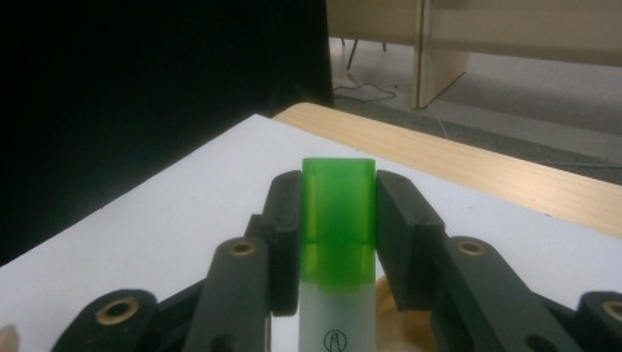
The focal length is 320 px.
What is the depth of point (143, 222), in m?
0.34
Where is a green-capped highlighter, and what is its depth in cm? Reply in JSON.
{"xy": [338, 275], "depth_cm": 8.8}
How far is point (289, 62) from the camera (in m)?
1.26
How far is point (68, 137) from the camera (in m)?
0.73
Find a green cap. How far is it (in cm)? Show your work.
Location: (338, 247)
Edges: (338, 159), (338, 291)
Apparent span = 291 - 159 = 132 px
Real span ≈ 3.7 cm
Distance from the camera = focal length × real span / apparent span = 320 × 3.7 / 132 = 9.0 cm
